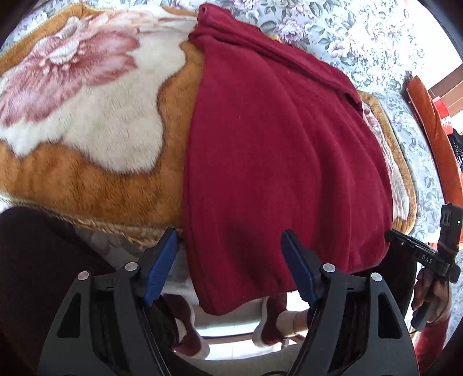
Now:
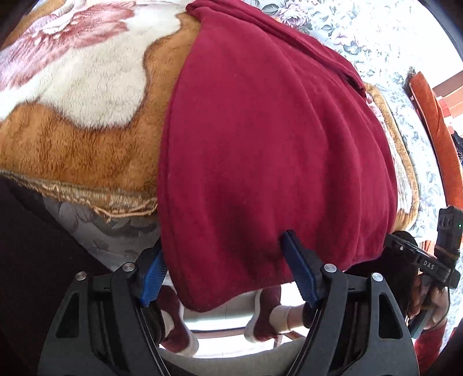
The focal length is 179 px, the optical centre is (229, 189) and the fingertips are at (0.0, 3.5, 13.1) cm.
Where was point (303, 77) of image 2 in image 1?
[300, 106]
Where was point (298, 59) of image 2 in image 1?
[294, 86]
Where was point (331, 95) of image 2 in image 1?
[326, 120]
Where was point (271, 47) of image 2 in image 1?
[270, 78]
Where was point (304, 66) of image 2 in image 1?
[300, 92]
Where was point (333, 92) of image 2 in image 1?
[327, 116]
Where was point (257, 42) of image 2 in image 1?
[257, 76]
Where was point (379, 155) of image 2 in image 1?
[373, 170]
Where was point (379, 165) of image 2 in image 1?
[372, 179]
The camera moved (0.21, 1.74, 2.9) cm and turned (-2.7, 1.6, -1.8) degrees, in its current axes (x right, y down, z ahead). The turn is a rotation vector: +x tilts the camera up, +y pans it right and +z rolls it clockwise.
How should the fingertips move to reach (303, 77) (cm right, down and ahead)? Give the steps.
Match in image 1: (300, 106)
Lens distortion: too large to triangulate
Estimated depth ≈ 15.6 cm
Right of the camera ≈ 8.2 cm
Down from the camera ≈ -12.3 cm
From the fingertips = (right, down, depth) - fingertips = (8.2, -12.3, 15.6) - (0.0, 3.5, 13.1) = (8.2, -15.8, 2.5) cm
Between the fingers? no
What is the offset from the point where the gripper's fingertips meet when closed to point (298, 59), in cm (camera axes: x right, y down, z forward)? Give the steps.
Match in image 1: (294, 86)
Lens distortion: too large to triangulate
Estimated depth ≈ 17.3 cm
Right of the camera ≈ 8.9 cm
Down from the camera ≈ -16.7 cm
From the fingertips = (right, down, depth) - fingertips = (8.9, -16.7, 17.3) - (0.0, 3.5, 13.1) = (8.9, -20.2, 4.2) cm
Between the fingers? no
